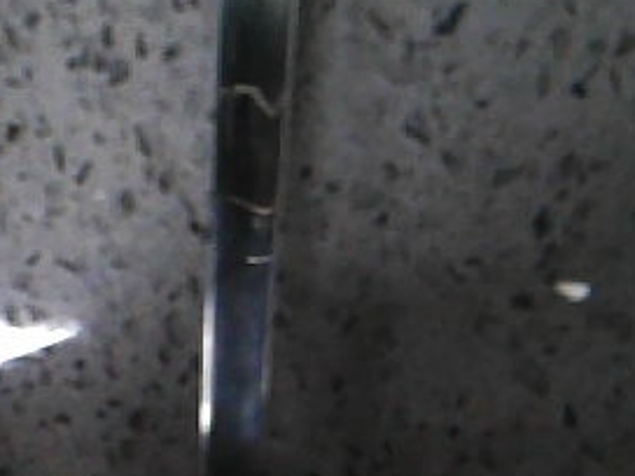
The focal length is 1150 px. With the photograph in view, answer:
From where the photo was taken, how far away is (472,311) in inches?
4.92

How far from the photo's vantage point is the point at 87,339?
124 mm

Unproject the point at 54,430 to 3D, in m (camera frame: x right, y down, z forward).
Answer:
(-0.029, 0.021, 0.125)

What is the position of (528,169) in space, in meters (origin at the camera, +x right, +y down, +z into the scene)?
(0.022, -0.007, 0.123)

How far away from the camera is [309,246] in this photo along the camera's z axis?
4.86 inches

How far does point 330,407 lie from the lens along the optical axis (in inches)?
4.95

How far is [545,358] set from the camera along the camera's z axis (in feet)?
0.41

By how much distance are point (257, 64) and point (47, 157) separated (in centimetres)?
2.4

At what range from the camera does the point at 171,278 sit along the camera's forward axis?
12.3 centimetres

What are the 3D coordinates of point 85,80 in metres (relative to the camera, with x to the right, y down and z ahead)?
(-0.024, -0.017, 0.120)

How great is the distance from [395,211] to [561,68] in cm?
2.2

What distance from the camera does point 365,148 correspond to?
0.401ft

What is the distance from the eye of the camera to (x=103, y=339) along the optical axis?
12.4cm

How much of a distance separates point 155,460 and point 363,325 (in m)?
0.03

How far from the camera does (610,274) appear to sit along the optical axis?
0.411ft

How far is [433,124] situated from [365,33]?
0.039 feet

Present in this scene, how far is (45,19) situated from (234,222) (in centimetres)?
2.9

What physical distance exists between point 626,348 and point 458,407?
0.02m
